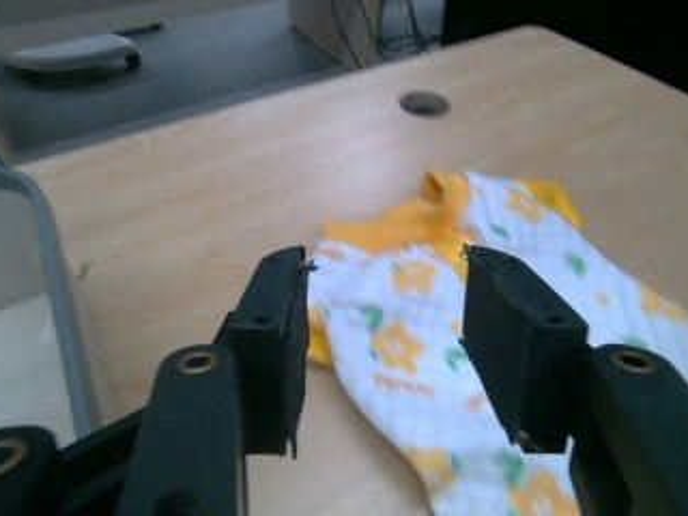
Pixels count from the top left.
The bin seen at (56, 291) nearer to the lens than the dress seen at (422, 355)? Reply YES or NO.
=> YES.
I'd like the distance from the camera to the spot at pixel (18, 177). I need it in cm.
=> About 21.5 cm.
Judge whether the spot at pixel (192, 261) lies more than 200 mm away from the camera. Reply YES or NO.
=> YES.
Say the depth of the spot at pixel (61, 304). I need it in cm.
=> About 16.9 cm.
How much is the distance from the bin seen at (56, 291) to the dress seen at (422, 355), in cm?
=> About 16.9 cm.
